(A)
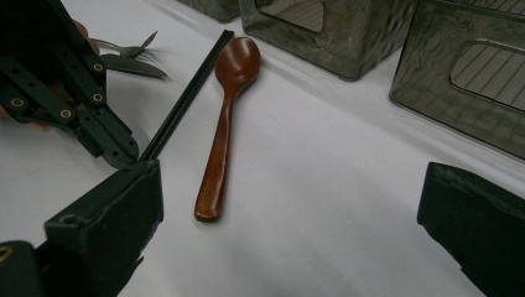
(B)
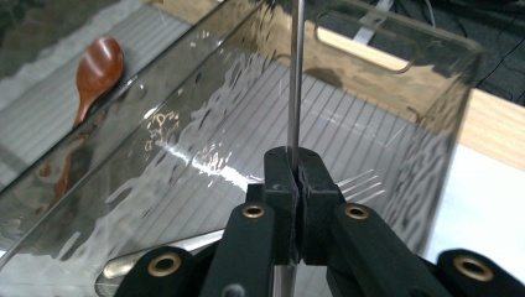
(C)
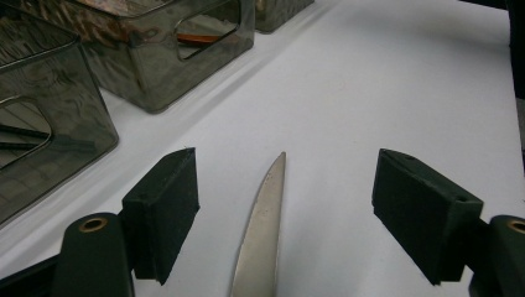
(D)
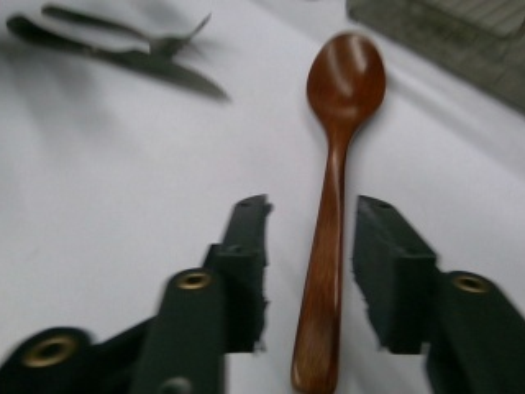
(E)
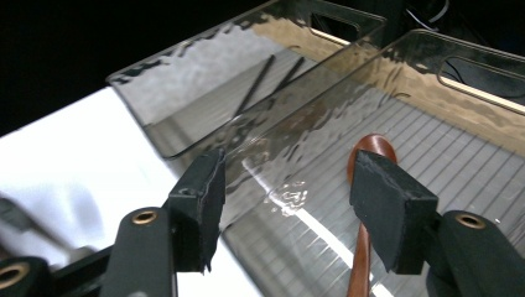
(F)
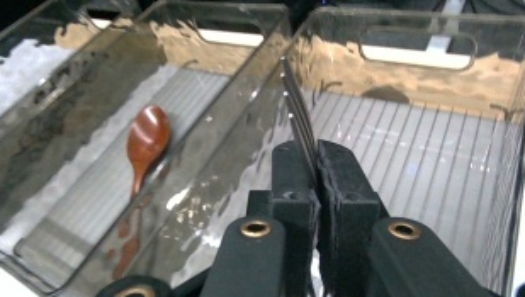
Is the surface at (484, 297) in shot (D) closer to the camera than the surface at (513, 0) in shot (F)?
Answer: yes
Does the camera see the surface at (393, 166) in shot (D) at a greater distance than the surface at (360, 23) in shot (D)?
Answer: no
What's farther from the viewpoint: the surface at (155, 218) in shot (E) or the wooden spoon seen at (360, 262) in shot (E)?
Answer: the wooden spoon seen at (360, 262) in shot (E)
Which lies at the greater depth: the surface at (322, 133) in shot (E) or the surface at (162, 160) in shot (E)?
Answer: the surface at (322, 133) in shot (E)
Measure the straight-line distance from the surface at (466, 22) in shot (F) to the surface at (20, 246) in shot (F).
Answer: 15.0 in
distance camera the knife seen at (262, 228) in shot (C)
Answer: 6.0 in
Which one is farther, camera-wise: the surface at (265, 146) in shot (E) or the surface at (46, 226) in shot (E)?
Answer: the surface at (46, 226) in shot (E)
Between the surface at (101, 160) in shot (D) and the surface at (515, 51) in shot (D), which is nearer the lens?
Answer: the surface at (515, 51) in shot (D)
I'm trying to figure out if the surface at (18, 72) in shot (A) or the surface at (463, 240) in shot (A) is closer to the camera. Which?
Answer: the surface at (463, 240) in shot (A)
